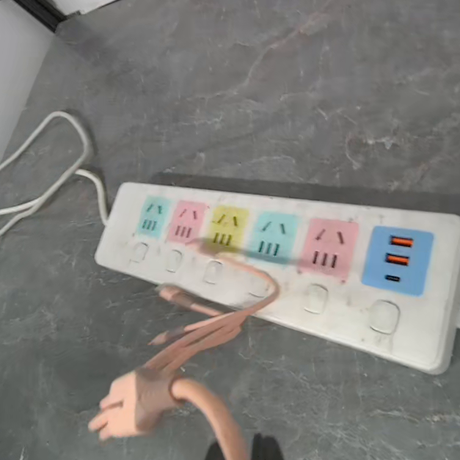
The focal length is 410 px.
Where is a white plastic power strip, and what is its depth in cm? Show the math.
Location: (365, 269)
Endpoints: (277, 322), (316, 201)
Size in pixels = sqrt((316 - 277)^2 + (322 - 201)^2) = 127 px
Real size ≈ 7.7 cm
Depth = focal length * real size / size in pixels = 410 * 7.7 / 127 = 24.9 cm
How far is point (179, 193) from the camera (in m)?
0.35
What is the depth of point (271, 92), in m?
0.37
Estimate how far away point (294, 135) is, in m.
0.34
